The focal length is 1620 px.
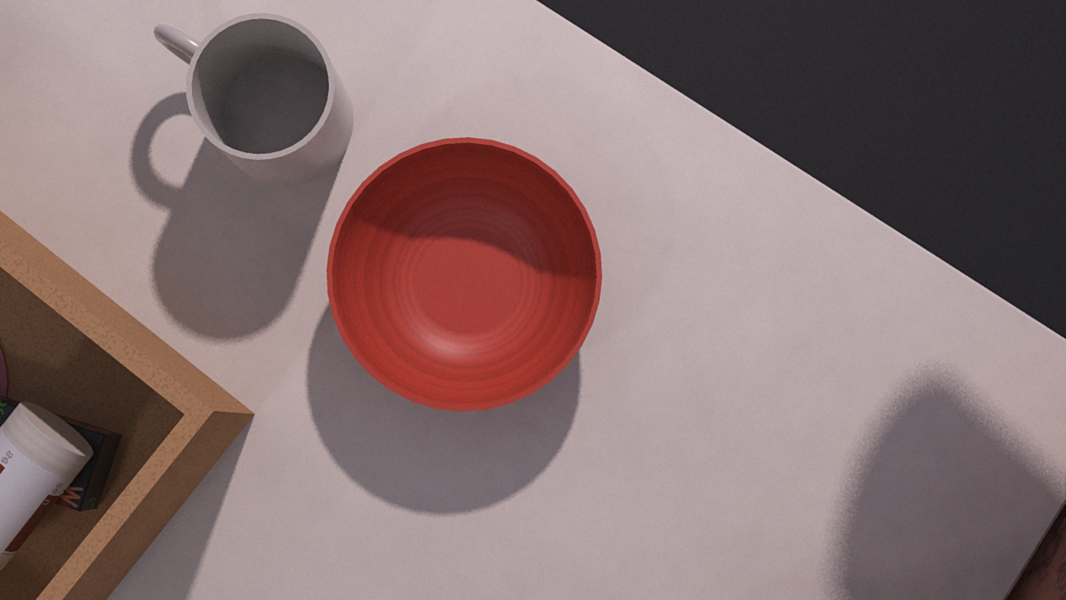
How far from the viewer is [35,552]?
917 millimetres

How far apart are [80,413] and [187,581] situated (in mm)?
113

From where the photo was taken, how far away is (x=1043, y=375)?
927 millimetres

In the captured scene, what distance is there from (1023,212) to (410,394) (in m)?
1.179

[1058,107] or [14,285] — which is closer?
[14,285]

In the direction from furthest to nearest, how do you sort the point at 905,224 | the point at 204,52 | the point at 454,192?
the point at 905,224 → the point at 454,192 → the point at 204,52

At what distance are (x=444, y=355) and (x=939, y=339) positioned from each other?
0.284 m

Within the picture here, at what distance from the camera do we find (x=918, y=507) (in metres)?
0.921

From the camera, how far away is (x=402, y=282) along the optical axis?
3.041 ft

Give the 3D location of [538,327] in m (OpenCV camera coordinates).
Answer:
(0.003, 0.015, 0.918)

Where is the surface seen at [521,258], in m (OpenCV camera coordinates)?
(-0.007, -0.024, 0.929)

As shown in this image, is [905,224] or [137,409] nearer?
[137,409]

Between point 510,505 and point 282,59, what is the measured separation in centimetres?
28.9

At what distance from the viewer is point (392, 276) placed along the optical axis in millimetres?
925

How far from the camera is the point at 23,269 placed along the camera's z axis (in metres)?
0.812

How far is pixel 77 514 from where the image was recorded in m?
0.918

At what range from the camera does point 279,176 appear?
903 millimetres
